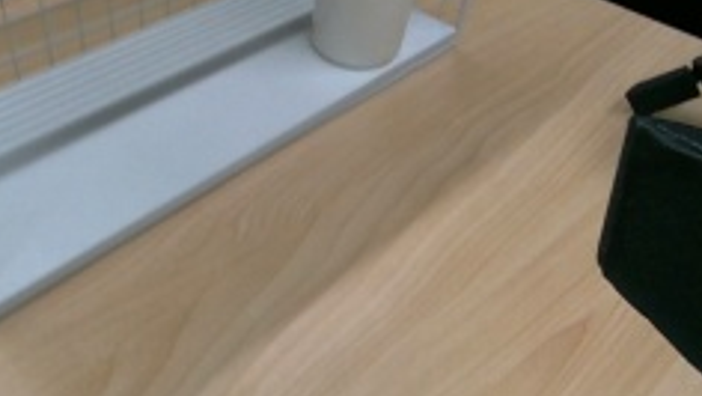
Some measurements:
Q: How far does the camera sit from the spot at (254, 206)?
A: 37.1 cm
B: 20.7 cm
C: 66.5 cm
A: A
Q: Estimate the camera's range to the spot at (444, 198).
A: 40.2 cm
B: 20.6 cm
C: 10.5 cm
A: A
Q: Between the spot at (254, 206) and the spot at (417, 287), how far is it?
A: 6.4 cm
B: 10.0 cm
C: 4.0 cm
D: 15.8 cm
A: B
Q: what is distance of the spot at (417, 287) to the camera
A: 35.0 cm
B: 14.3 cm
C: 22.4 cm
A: A
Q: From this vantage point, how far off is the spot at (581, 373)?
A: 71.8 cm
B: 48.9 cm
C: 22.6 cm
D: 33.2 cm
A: D
